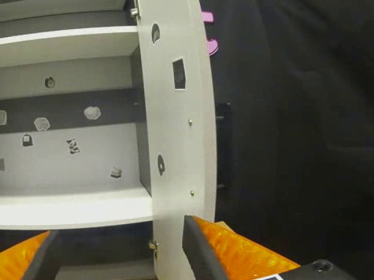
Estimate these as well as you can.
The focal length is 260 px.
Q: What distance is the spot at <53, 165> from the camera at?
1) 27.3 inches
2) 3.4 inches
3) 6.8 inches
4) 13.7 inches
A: 1
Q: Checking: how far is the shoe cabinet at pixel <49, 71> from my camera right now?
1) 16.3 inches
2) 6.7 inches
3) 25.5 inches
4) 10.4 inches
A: 3
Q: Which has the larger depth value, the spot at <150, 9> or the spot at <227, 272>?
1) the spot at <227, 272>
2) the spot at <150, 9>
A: 2
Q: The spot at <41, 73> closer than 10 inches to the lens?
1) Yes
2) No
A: 2
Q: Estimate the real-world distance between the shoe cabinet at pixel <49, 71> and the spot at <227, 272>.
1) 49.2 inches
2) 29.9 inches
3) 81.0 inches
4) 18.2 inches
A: 2
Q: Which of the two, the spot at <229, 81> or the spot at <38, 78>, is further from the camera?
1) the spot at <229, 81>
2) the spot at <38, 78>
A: 1
